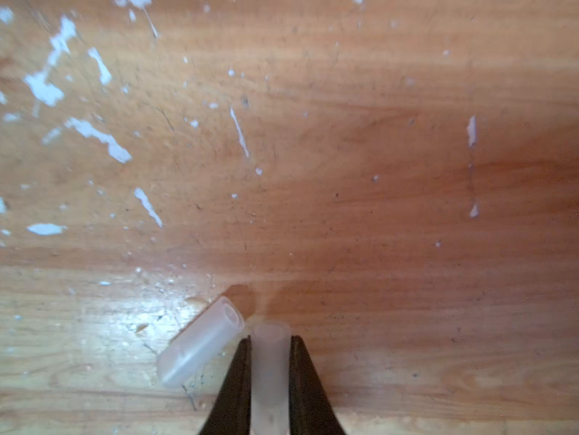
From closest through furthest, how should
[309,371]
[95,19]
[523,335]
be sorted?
[309,371]
[95,19]
[523,335]

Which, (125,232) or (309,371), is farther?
(125,232)

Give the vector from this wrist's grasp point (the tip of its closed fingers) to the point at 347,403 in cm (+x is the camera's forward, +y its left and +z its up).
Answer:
(2.0, -3.4, -3.1)

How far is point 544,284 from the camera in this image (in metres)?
0.120

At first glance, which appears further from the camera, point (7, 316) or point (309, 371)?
point (7, 316)

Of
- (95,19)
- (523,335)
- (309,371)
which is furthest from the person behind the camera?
(523,335)

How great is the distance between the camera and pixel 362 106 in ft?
0.362

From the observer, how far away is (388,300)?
4.51 inches

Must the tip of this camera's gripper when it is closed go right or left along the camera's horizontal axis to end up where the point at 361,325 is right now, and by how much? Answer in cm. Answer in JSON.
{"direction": "right", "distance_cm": 4.0}

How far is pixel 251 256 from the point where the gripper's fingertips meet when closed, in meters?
0.036

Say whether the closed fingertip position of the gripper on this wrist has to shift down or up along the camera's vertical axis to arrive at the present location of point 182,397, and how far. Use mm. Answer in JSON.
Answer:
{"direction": "down", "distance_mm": 28}

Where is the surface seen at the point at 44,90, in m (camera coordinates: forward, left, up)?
(0.099, 0.109, 0.053)

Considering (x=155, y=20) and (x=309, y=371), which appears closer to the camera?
(x=309, y=371)

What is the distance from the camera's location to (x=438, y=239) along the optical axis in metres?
0.115

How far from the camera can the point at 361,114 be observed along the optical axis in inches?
4.35

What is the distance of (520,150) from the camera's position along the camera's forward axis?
4.60 inches

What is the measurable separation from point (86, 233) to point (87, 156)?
0.032 m

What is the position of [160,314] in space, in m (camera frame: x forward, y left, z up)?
(0.107, 0.058, -0.041)

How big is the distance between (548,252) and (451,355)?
6.2 cm

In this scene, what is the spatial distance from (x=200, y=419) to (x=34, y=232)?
0.109 metres

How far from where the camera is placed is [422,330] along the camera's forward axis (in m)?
0.116

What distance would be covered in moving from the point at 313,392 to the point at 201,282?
0.063 metres

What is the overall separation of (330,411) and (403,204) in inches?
3.25

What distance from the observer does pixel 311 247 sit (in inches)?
4.37

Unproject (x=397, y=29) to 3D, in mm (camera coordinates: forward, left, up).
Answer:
(110, -48, 78)

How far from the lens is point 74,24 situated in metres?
0.099

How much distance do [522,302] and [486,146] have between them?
0.068 metres
